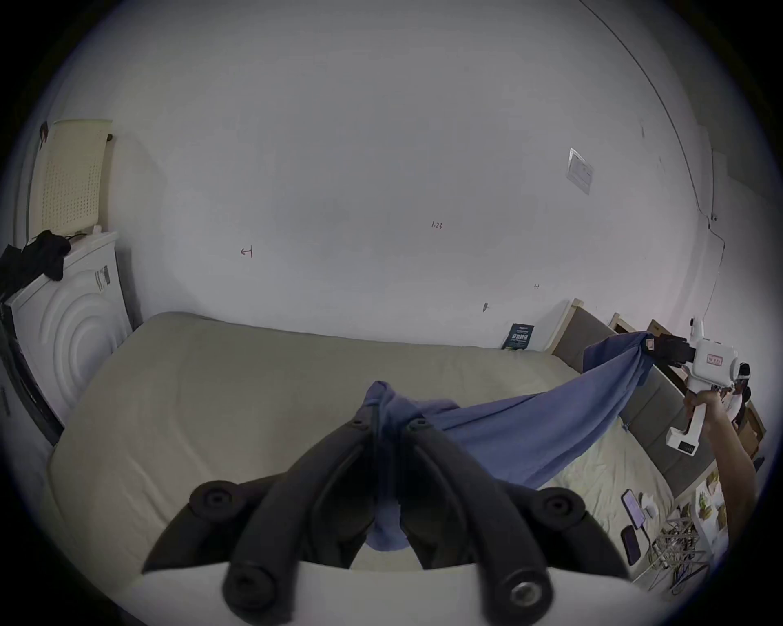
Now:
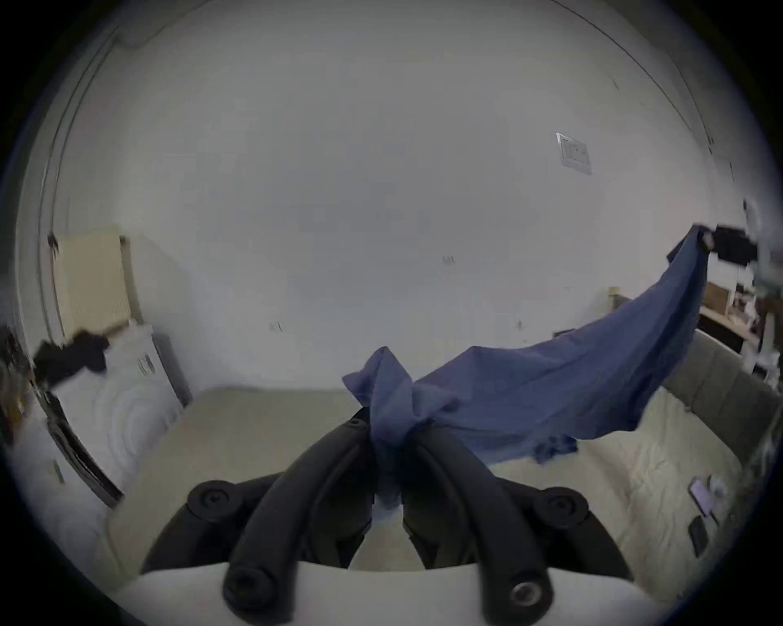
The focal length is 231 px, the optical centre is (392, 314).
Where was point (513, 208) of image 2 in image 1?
[509, 198]
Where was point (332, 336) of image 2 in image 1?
[303, 273]
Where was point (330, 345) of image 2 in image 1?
[299, 282]
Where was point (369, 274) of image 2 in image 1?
[358, 218]
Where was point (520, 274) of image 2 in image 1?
[498, 259]
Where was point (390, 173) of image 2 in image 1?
[407, 128]
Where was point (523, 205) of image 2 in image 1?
[519, 198]
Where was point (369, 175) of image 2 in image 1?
[386, 124]
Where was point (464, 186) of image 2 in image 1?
[472, 163]
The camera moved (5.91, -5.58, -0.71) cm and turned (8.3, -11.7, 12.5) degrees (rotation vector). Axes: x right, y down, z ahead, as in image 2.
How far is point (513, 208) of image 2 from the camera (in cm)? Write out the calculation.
In image 1: (509, 198)
Lens distortion: too large to triangulate
Depth by eye ≈ 72.7 cm
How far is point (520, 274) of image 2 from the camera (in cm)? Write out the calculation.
In image 1: (498, 259)
Lens distortion: too large to triangulate
Depth by eye ≈ 81.0 cm
